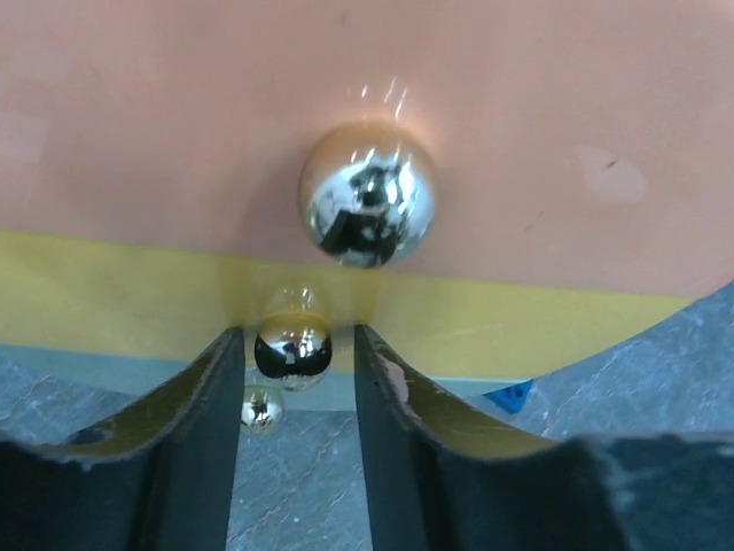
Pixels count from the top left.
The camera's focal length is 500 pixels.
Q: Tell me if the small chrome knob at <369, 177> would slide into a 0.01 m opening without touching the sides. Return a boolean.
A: false
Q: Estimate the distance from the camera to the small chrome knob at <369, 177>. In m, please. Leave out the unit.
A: 0.088
